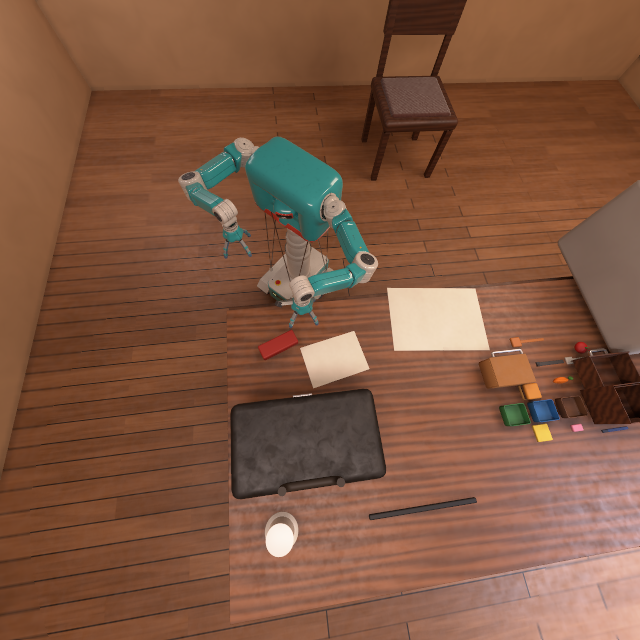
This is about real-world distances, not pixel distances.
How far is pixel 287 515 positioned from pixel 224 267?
1.84m

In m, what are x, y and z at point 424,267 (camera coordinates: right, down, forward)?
(0.898, -0.451, 2.466)

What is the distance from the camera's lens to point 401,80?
2.42 m

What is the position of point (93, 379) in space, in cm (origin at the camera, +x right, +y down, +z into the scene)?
(-157.6, 41.4, 199.7)

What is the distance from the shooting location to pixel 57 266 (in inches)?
90.04

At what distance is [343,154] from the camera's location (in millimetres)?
2891

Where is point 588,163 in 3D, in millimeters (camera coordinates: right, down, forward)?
(2838, -1654, 3033)

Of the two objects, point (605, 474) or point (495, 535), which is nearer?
point (495, 535)

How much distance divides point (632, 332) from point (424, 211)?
1.79 meters

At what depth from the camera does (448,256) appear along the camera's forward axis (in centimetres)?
251.9

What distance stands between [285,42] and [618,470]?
13.493 feet

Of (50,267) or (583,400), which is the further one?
(50,267)

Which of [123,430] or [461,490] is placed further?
[123,430]

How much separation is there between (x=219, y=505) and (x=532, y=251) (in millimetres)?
3194

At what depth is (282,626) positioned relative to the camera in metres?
1.59

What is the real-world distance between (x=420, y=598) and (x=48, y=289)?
129.91 inches

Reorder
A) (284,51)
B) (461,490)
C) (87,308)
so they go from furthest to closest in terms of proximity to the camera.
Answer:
1. (284,51)
2. (87,308)
3. (461,490)

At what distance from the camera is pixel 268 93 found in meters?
3.16

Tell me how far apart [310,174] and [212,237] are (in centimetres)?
149.9

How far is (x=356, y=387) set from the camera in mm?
1320

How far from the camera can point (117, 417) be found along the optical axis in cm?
191.9

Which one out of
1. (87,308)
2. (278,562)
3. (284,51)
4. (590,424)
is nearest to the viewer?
(278,562)

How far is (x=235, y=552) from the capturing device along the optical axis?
1.08 meters
